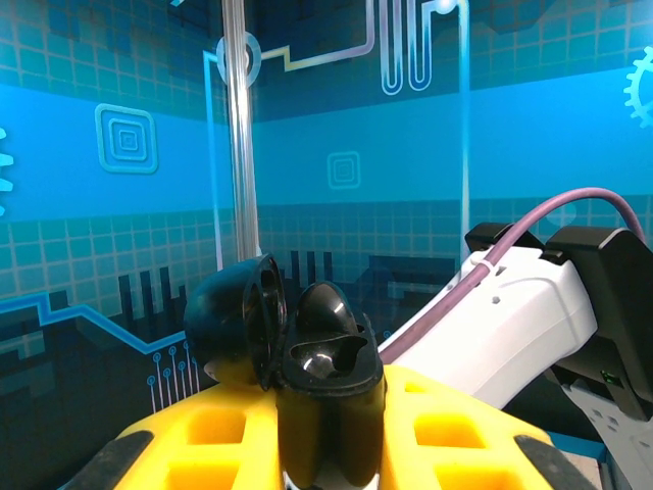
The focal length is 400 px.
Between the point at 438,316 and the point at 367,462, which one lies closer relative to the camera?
the point at 367,462

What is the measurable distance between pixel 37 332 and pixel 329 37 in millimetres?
734

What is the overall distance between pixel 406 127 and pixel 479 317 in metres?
0.615

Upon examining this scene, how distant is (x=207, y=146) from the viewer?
863 millimetres

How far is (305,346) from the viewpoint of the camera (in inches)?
3.21

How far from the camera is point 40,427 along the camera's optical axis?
59.0 cm

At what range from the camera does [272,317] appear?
0.287 ft

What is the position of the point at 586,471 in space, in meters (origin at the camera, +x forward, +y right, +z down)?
(0.578, 0.382, 0.333)

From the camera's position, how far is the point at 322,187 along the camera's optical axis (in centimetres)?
85.7

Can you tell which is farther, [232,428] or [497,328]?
[497,328]

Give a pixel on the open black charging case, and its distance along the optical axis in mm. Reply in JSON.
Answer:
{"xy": [327, 352], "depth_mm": 82}

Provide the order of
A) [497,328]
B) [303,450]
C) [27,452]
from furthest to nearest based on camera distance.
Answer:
[27,452]
[497,328]
[303,450]

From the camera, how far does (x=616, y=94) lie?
0.591 meters

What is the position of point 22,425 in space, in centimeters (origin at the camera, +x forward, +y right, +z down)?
(57.0, -44.0, 26.2)

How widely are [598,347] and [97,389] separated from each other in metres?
0.722

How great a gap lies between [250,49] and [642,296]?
899 mm

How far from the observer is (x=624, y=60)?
1.909 feet

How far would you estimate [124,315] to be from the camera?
2.317 ft
